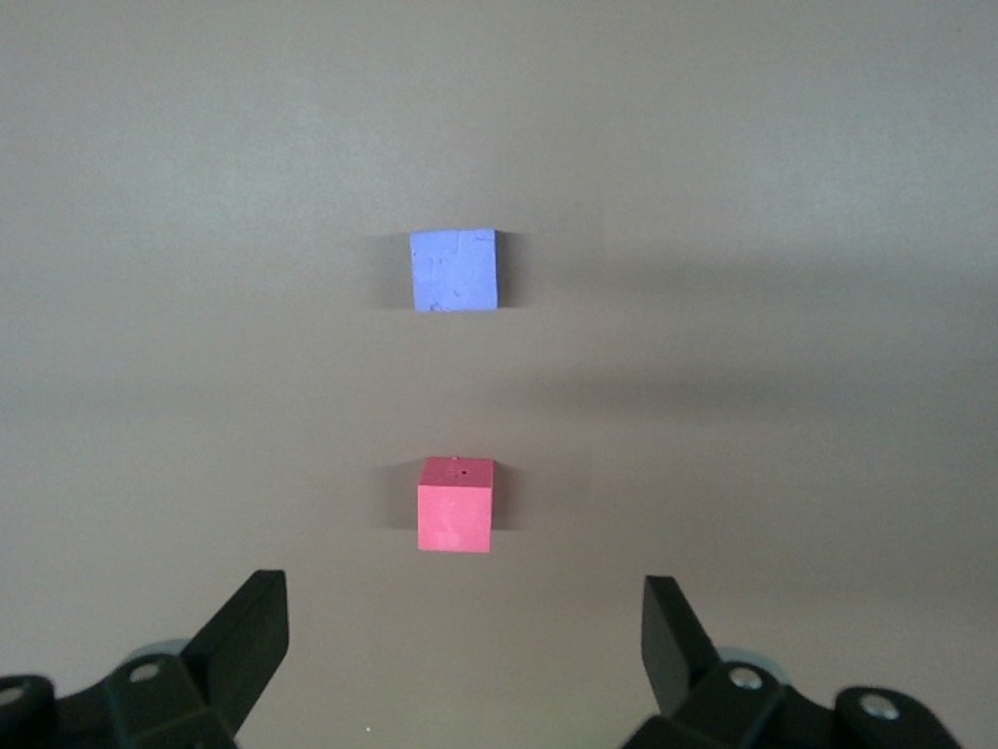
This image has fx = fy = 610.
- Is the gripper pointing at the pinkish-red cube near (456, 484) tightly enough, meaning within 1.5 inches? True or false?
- false
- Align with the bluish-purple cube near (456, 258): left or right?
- left
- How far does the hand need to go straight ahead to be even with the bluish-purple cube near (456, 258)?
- 0.290 meters
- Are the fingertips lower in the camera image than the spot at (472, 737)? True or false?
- false
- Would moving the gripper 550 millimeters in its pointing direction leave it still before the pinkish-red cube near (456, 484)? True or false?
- false
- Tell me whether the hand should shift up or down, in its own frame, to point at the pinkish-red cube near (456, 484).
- down
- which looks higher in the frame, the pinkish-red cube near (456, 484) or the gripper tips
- the pinkish-red cube near (456, 484)
